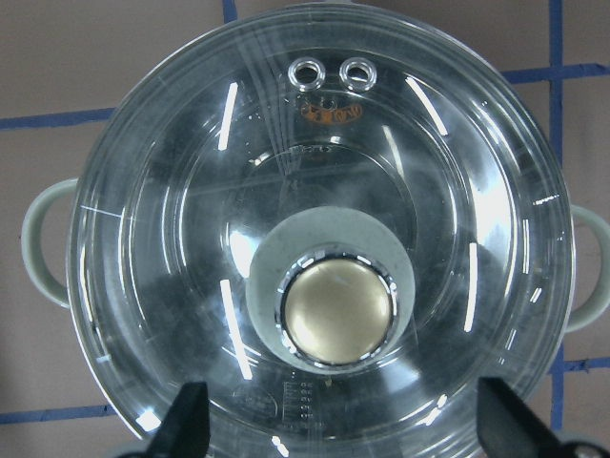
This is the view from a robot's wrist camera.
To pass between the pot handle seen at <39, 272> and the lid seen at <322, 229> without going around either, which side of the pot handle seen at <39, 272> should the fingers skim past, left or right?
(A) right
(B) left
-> (A)
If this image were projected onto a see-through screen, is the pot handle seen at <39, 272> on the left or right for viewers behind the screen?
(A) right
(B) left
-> (A)
